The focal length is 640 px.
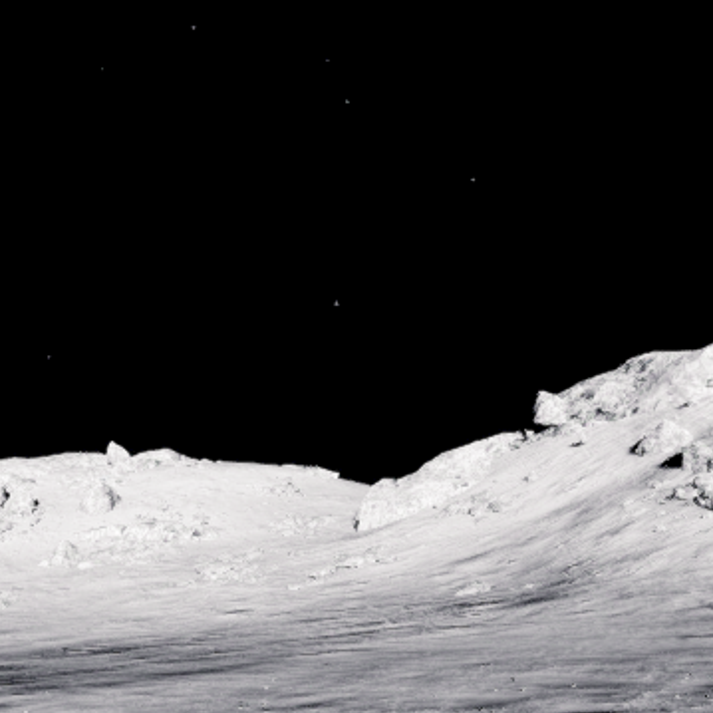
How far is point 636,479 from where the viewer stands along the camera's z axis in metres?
35.5

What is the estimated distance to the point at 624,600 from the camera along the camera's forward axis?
19.3 meters

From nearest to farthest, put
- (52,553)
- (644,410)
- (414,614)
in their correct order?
(414,614) < (52,553) < (644,410)

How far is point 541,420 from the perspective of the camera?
53.3 metres

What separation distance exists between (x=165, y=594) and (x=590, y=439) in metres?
30.5

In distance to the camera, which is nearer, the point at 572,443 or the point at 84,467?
the point at 572,443

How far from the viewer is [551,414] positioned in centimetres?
5306

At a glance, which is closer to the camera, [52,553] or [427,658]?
[427,658]

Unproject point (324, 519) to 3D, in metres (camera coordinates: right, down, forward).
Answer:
(-2.69, 12.85, 49.40)

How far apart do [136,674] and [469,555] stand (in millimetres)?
22665

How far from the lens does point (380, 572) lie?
113 ft

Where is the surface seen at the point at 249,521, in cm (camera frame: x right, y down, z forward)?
(-878, 1337, 5022)

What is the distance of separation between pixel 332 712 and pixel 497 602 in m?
16.9

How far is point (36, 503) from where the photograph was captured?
54168 mm

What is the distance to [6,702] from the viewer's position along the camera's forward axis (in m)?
10.5

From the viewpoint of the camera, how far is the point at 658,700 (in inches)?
281

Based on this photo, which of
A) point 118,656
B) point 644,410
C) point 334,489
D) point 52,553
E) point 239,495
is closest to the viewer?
point 118,656

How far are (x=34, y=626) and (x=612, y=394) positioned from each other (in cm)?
4265

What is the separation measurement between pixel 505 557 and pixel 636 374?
2671cm

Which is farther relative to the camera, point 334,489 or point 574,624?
point 334,489

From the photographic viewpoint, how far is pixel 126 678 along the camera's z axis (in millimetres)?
12953

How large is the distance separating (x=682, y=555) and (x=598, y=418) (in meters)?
27.9

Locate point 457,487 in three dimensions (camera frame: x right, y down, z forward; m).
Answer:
(7.36, 10.01, 48.56)
